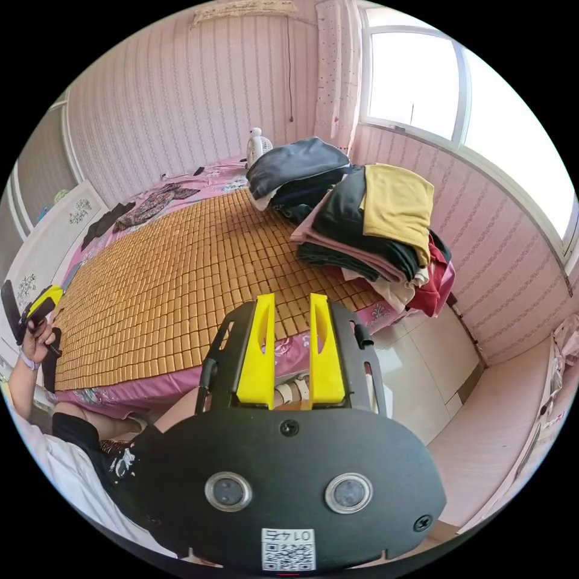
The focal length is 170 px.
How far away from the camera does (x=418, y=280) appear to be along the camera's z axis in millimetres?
265

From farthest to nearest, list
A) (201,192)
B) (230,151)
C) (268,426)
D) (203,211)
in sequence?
(230,151), (201,192), (203,211), (268,426)

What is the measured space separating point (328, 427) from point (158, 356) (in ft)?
1.336

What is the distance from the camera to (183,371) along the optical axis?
0.932ft

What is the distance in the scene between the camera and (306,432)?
4.2 cm

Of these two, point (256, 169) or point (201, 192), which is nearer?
point (256, 169)

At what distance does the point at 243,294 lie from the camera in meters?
0.380

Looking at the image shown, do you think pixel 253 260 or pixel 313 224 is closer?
pixel 313 224

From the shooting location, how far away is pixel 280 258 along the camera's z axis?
44.0 centimetres

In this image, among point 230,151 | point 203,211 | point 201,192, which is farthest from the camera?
point 230,151

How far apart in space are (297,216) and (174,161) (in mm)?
1678

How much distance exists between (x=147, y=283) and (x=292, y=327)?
477 mm

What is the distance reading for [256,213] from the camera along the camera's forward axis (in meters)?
0.588

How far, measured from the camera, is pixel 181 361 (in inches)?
11.50

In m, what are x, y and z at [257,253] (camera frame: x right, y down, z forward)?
(-0.093, -0.115, 0.458)

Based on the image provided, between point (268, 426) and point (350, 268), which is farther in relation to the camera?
point (350, 268)

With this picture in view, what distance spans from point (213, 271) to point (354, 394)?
17.70 inches

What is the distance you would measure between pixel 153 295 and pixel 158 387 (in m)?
0.255

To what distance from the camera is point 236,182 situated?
81.5cm

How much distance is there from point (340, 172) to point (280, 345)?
51.6cm

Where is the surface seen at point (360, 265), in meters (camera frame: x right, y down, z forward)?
(0.139, -0.058, 0.315)

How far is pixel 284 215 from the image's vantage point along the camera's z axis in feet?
1.857

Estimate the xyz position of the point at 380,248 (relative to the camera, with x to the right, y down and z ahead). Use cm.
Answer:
(15.5, -8.0, 26.1)
